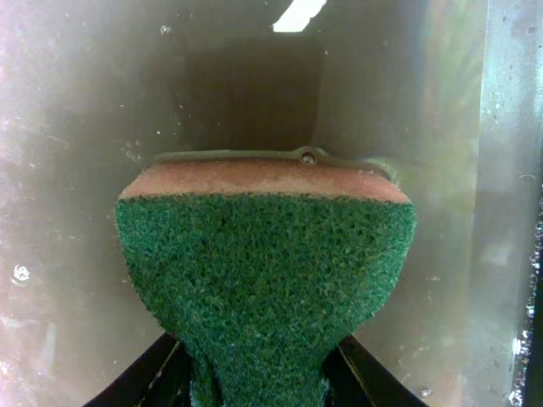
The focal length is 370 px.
Relative to where the gripper currently aims, the sponge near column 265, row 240 lies 0 centimetres right and 4 centimetres up.
